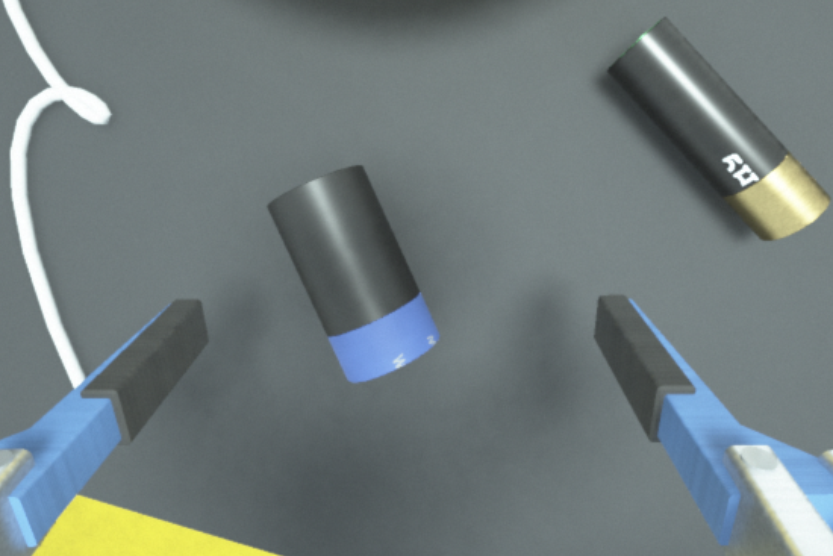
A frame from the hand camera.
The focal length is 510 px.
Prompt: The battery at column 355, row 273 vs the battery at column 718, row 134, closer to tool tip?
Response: It would be the battery at column 355, row 273.

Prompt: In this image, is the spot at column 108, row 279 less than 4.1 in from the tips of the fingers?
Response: No

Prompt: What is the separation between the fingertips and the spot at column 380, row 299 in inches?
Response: Approximately 1.0 in.

